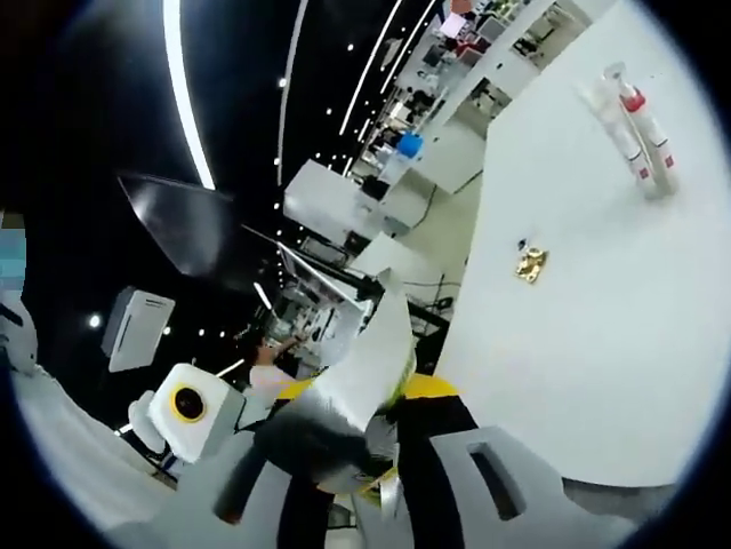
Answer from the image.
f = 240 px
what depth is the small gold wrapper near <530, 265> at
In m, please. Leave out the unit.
0.363
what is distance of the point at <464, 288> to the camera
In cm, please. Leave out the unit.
54.7
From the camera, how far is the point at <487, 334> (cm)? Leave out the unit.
39.4
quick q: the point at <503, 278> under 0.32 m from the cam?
No.
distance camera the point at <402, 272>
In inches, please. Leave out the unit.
82.6
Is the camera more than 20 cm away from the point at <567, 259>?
Yes.
